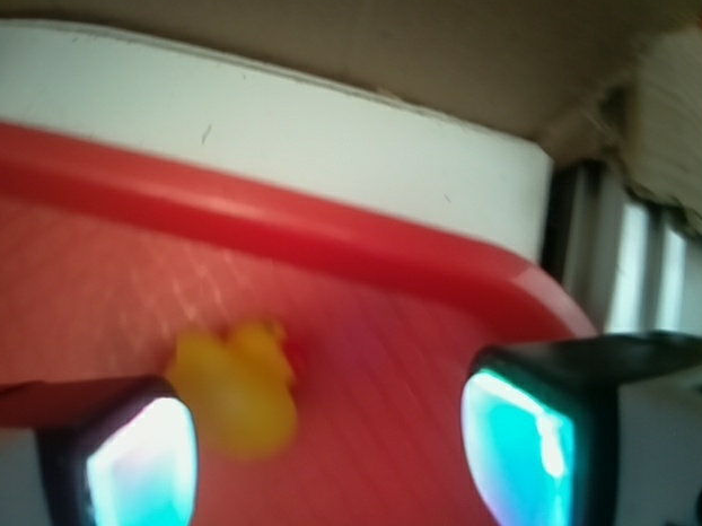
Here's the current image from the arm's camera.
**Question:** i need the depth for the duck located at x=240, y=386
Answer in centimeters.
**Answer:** 8.4 centimeters or so.

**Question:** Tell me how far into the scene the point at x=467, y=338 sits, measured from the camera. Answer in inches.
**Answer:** Estimated at 4.5 inches.

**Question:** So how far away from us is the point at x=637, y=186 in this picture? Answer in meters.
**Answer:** Its depth is about 0.116 meters.

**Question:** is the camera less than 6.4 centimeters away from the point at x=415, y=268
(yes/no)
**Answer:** no

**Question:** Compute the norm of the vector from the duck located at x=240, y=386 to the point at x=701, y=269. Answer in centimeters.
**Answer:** They're about 15.2 centimeters apart.

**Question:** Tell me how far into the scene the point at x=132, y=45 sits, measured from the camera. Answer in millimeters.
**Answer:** About 113 millimeters from the camera.

